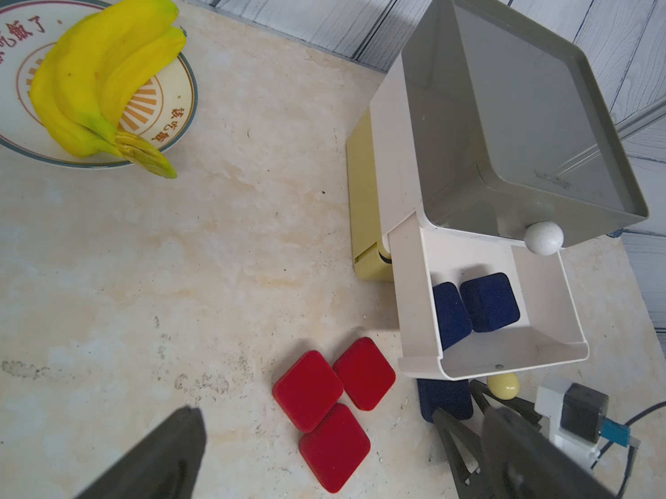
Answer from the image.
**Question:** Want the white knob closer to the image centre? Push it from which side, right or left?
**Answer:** right

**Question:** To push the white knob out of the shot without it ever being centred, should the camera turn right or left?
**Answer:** left

